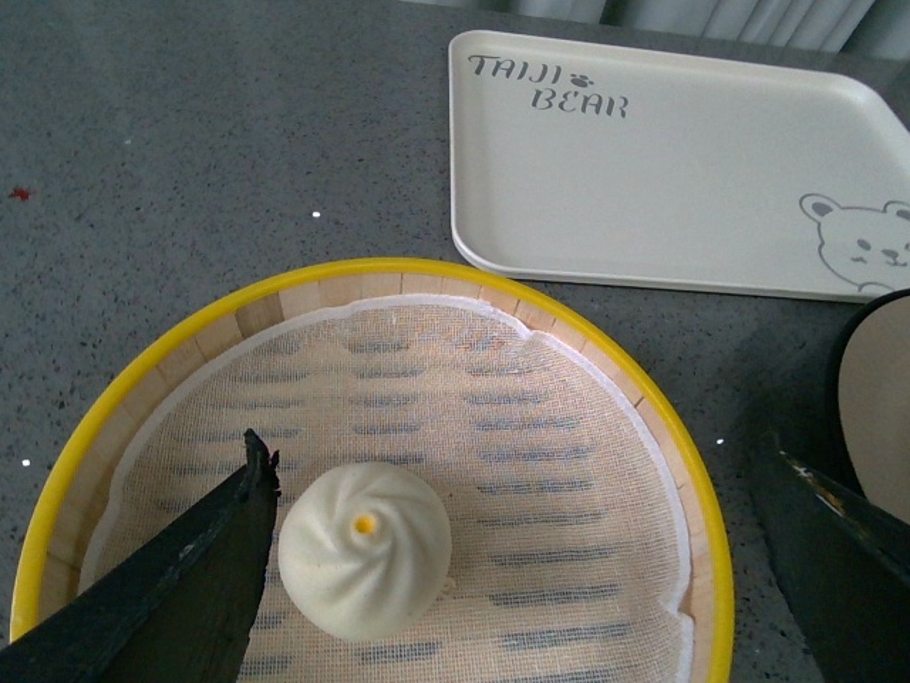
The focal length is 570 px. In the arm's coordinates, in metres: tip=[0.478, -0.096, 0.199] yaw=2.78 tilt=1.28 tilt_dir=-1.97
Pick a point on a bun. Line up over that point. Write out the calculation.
Bun: at (364, 548)
Spot straight below the gripper: (426, 659)
Gap right in the image ≈ -0.024 m
Gap up in the image ≈ 0.020 m
Image right, in the arm's axes = (cos(yaw), sin(yaw)) = (cos(2.78), sin(2.78)) = (-0.935, 0.354)
Image up, in the arm's axes = (-sin(yaw), cos(yaw)) = (-0.354, -0.935)
Move = gap right × image right + gap up × image up = -0.024 × (-0.935, 0.354) + 0.020 × (-0.354, -0.935) = (0.015, -0.027) m
Goal = tip + move = (0.478, -0.096) + (0.015, -0.027) = (0.493, -0.123) m
Distance to move = √(0.015² + (-0.027)²) = 0.031 m
Lined up to begin with (within 0.02 m)? 0.031 ≥ 0.02, so no
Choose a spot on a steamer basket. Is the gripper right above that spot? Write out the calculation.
Steamer basket: at (427, 275)
Spot straight below the gripper: (426, 659)
Gap right in the image ≈ -0.010 m
Gap up in the image ≈ 0.135 m
Image right, in the arm's axes = (cos(yaw), sin(yaw)) = (cos(2.78), sin(2.78)) = (-0.935, 0.354)
Image up, in the arm's axes = (-sin(yaw), cos(yaw)) = (-0.354, -0.935)
Move = gap right × image right + gap up × image up = -0.010 × (-0.935, 0.354) + 0.135 × (-0.354, -0.935) = (-0.038, -0.130) m
Goal = tip + move = (0.478, -0.096) + (-0.038, -0.130) = (0.440, -0.226) m
Distance to move = √((-0.038)² + (-0.130)²) = 0.135 m
Lined up (within 0.02 m)? 0.135 ≥ 0.02, so no
